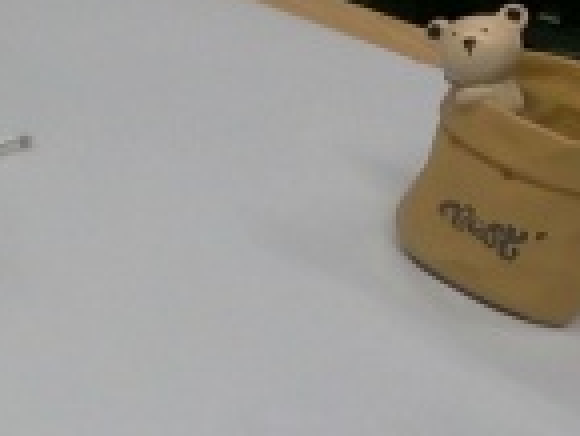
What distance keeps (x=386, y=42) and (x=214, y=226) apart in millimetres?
280

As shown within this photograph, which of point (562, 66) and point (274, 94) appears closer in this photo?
point (562, 66)

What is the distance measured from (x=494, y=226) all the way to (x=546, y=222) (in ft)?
0.059

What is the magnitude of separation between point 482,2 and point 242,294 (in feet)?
5.440

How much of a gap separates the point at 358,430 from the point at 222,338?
56 mm

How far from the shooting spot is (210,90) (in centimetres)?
45.9

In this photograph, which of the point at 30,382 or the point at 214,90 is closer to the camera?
the point at 30,382

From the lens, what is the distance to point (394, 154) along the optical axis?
42.5 cm

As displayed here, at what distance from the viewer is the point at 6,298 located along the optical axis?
1.004 ft

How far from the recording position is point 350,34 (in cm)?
59.9

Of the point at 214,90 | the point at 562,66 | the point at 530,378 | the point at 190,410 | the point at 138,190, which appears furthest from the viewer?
the point at 214,90

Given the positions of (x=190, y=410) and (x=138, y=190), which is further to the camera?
(x=138, y=190)

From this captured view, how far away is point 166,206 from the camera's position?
14.40 inches

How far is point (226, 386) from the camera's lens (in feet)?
0.941

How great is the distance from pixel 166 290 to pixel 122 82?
0.172 meters

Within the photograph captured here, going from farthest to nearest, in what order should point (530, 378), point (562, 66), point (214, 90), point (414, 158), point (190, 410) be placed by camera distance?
point (214, 90), point (414, 158), point (562, 66), point (530, 378), point (190, 410)

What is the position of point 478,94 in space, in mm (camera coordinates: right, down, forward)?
(63, -43, 305)

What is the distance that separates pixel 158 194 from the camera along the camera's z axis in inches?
14.66

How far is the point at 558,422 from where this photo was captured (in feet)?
0.968

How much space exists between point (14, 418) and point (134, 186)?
0.136 metres

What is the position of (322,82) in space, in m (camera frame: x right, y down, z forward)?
(0.016, -0.076, 0.483)

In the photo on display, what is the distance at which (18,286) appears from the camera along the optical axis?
12.30 inches

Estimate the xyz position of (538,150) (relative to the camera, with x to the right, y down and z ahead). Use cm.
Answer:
(8.0, -2.3, 29.7)
